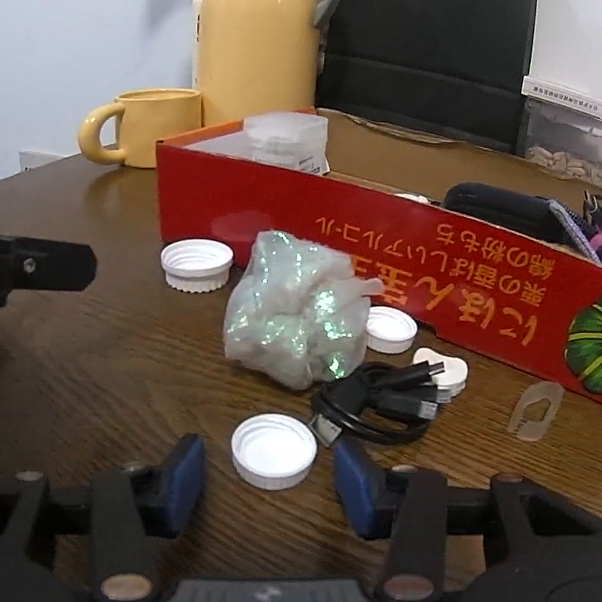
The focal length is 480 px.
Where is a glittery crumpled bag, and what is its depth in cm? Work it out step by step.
Position in the image: (294, 313)
Edges: (274, 380), (330, 247)
Size in pixels = √((330 − 274)² + (380 − 247)²) = 144 px
Actual size ≈ 5.7 cm
Distance = focal length × actual size / size in pixels = 480 × 5.7 / 144 = 19.0 cm
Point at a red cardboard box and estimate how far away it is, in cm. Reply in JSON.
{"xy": [398, 261], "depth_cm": 23.2}
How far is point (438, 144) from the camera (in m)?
0.394
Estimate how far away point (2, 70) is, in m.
1.055
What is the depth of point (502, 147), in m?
0.471
